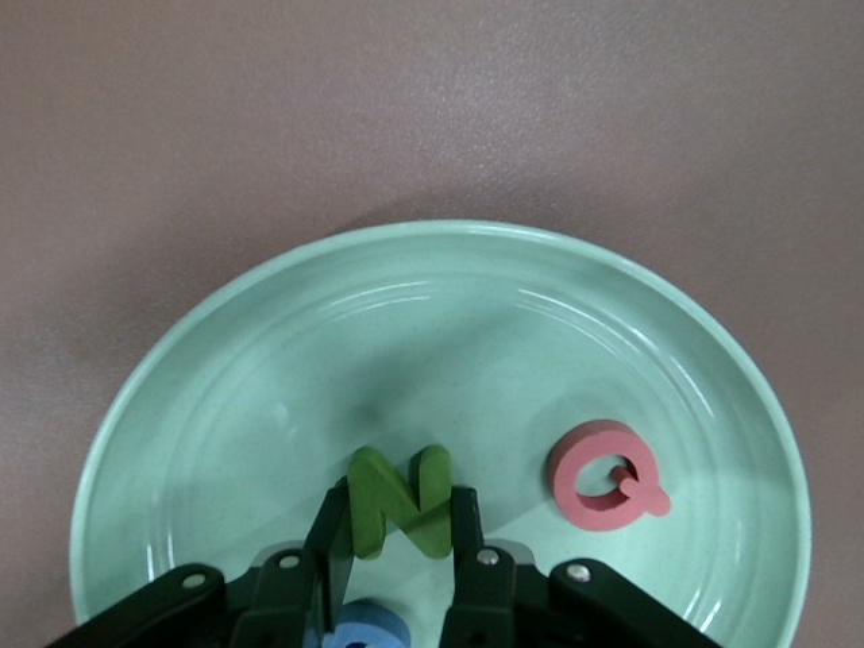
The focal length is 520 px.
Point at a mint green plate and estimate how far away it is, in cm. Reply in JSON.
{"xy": [478, 338], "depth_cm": 14.7}
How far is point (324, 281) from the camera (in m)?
0.132
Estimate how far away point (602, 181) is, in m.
0.143
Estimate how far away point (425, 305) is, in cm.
14.4
